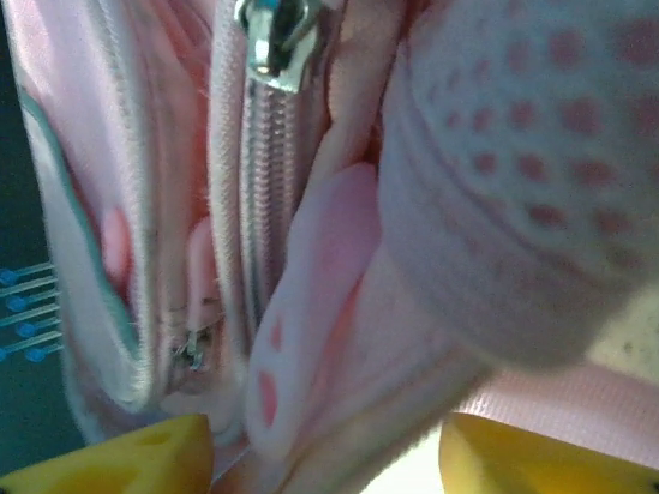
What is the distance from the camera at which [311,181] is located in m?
0.094

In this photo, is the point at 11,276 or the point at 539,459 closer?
the point at 539,459

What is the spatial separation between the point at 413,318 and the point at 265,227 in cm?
3.7

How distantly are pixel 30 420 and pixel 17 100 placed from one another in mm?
406

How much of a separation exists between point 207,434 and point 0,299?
60.0cm

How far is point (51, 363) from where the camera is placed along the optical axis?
60.5cm

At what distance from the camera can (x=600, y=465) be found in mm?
68

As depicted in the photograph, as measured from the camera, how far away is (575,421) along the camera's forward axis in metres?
0.106

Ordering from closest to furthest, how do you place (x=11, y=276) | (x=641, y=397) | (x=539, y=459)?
1. (x=539, y=459)
2. (x=641, y=397)
3. (x=11, y=276)

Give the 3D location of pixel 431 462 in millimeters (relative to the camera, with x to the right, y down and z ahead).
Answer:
(33, 70, 149)

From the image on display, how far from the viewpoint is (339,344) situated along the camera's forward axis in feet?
0.275

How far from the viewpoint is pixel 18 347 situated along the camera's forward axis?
57.6 cm

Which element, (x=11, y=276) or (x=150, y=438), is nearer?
(x=150, y=438)

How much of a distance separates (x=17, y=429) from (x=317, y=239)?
693mm

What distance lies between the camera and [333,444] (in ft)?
0.264

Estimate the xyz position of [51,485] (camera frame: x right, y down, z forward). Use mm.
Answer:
(-42, 36, 68)

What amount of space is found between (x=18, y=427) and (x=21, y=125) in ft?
1.267

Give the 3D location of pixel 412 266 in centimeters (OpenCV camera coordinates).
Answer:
(1.4, 0.3, 7.8)

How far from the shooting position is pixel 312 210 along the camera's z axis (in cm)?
9.0

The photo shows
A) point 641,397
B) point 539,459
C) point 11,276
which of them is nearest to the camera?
point 539,459

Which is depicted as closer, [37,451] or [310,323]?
[310,323]

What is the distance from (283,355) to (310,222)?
0.083 feet

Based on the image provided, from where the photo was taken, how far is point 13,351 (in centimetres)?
57.3
